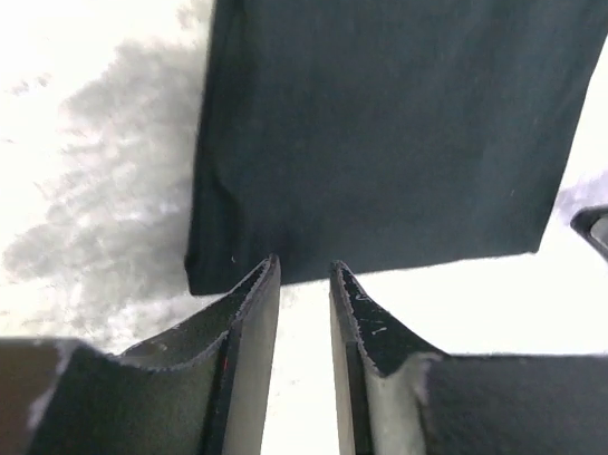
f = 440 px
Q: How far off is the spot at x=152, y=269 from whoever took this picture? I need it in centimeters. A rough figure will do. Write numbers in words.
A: seventeen centimetres
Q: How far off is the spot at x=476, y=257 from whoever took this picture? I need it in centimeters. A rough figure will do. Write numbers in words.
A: twenty-seven centimetres
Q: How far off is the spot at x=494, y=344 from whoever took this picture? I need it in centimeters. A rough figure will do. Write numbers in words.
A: thirty-five centimetres
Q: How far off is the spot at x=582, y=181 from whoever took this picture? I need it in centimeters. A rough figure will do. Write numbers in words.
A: thirty-four centimetres
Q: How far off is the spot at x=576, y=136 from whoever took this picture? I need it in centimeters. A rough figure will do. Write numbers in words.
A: thirty-one centimetres
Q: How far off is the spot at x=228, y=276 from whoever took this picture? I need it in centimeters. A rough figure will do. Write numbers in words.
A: eighteen centimetres
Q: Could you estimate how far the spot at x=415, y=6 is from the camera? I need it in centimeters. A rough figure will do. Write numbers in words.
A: nineteen centimetres
